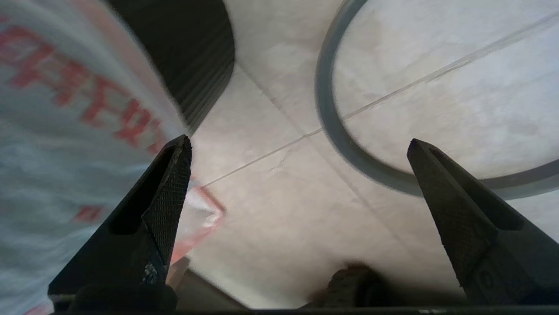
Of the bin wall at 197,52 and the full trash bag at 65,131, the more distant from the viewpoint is the bin wall.
